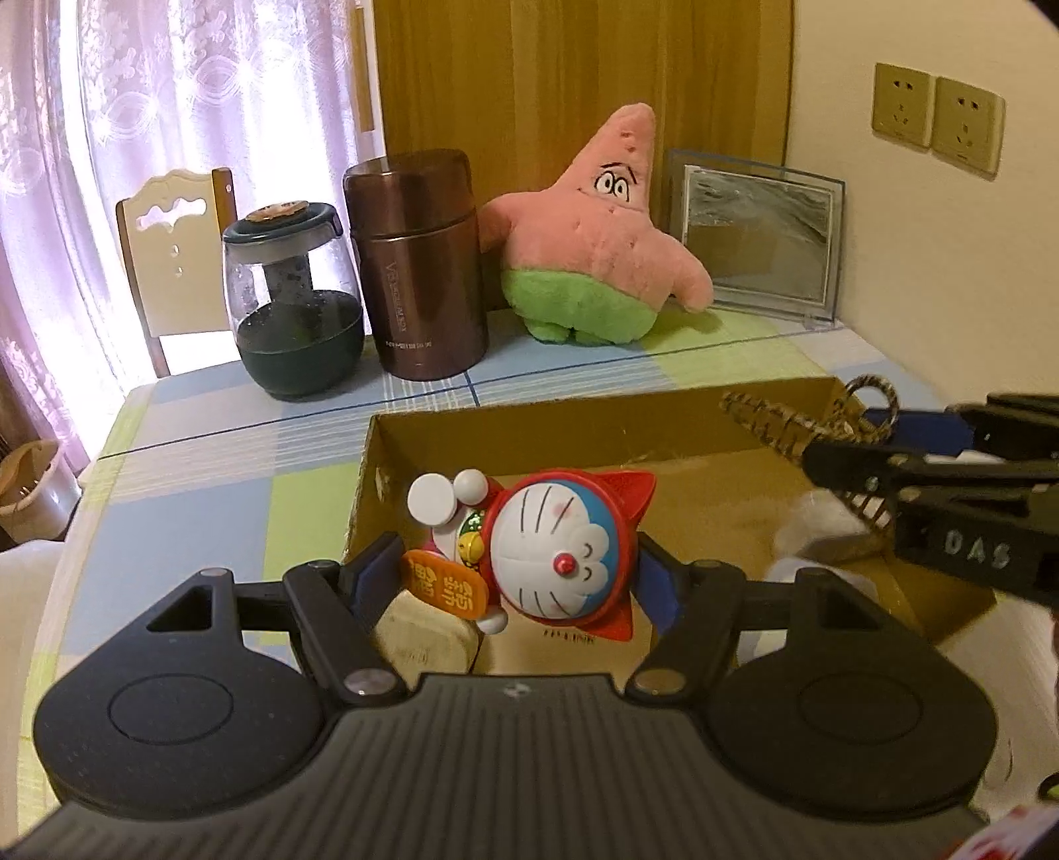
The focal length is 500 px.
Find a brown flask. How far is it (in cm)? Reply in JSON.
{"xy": [424, 265], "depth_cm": 38.4}
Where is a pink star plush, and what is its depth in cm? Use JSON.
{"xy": [596, 232], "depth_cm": 39.3}
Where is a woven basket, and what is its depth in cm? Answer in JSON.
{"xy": [788, 414], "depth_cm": 17.6}
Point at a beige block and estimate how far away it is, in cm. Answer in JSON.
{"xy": [431, 636], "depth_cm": 21.0}
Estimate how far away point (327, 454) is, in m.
0.366
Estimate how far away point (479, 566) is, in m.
0.134
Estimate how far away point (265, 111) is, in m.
0.950
